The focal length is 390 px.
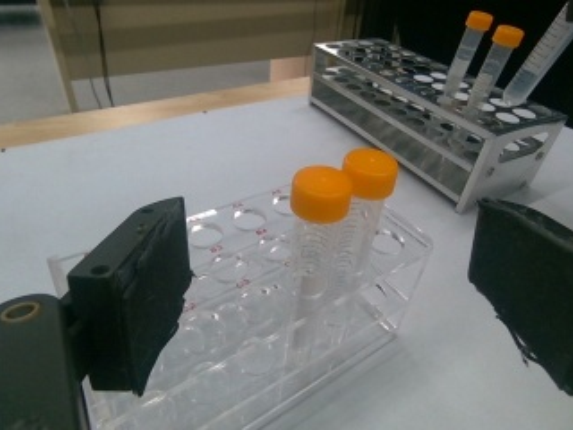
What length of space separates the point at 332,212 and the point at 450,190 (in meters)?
0.24

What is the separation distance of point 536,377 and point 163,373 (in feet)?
0.66

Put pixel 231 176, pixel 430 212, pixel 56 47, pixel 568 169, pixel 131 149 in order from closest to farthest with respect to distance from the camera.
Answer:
pixel 430 212, pixel 231 176, pixel 131 149, pixel 568 169, pixel 56 47

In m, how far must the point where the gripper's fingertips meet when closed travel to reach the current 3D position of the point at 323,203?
0.02

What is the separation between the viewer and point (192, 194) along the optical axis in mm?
326

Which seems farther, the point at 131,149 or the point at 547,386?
the point at 131,149

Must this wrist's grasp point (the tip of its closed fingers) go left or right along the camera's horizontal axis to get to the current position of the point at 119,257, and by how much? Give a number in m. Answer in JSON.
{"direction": "left", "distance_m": 0.040}

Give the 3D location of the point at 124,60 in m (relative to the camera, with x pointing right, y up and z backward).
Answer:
(-0.605, 0.578, -1.448)

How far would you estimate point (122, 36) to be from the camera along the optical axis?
1404 mm

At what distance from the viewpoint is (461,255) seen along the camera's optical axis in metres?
0.29

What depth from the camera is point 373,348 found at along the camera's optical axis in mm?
222

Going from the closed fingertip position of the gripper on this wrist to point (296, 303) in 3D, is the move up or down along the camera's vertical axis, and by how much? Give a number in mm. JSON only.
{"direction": "down", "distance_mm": 34}

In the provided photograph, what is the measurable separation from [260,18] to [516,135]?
152.3 cm

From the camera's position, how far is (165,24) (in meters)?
1.45

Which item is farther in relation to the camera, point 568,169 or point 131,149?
point 568,169

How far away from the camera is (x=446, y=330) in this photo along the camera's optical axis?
23.5 centimetres

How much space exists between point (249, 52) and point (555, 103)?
3.772ft

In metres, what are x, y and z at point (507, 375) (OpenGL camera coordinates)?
(0.123, -0.089, -0.214)

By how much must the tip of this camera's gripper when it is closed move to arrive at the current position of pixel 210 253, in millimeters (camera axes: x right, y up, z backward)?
(-45, -15, -64)

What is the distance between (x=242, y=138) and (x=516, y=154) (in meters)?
0.25

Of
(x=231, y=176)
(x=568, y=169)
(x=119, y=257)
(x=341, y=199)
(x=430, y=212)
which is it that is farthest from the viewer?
(x=568, y=169)

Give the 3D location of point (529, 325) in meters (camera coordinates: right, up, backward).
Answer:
(0.050, -0.023, -0.080)

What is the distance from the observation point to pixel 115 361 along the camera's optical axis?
0.217ft

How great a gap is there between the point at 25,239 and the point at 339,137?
0.30 m

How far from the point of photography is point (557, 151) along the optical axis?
0.43 m

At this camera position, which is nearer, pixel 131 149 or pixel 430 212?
pixel 430 212

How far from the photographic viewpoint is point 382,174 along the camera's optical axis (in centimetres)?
14.0
